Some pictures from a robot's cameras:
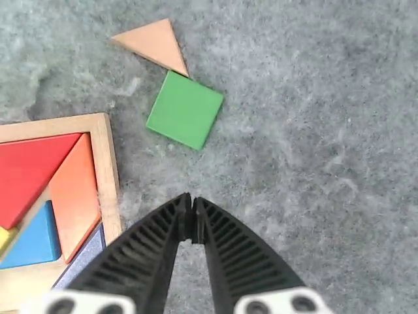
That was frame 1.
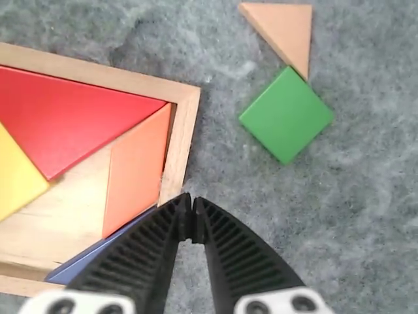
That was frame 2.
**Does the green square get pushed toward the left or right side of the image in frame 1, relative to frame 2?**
left

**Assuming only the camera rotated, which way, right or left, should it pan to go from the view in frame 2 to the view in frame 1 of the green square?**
right

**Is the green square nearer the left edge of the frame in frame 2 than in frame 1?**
no

